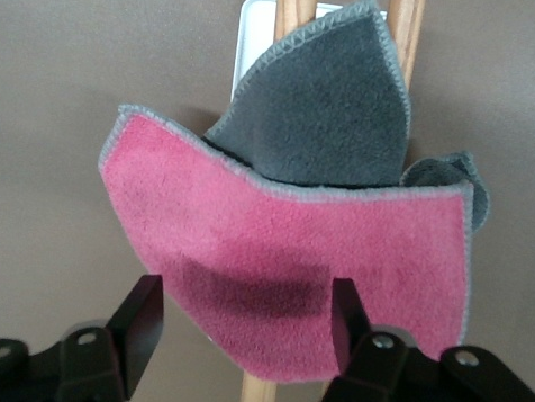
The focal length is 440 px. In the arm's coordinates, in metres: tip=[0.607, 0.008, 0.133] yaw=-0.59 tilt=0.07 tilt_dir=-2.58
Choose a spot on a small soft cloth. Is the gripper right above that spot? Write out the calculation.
Small soft cloth: at (250, 215)
Where the gripper would land: (247, 307)
Offset right in the image ≈ 0.002 m
Offset up in the image ≈ 0.035 m
Image right, in the arm's axes = (cos(yaw), sin(yaw)) = (cos(-0.59), sin(-0.59)) = (0.831, -0.556)
Image up, in the arm's axes = (-sin(yaw), cos(yaw)) = (0.556, 0.831)
Move = offset right · image right + offset up · image up = 0.002 · (0.831, -0.556) + 0.035 · (0.556, 0.831) = (0.021, 0.028) m
Goal = tip + move = (0.607, 0.008) + (0.021, 0.028) = (0.628, 0.036) m
Distance to move = √(0.021² + 0.028²) = 0.035 m
Lined up (within 0.02 m)? 0.035 ≥ 0.02, so no
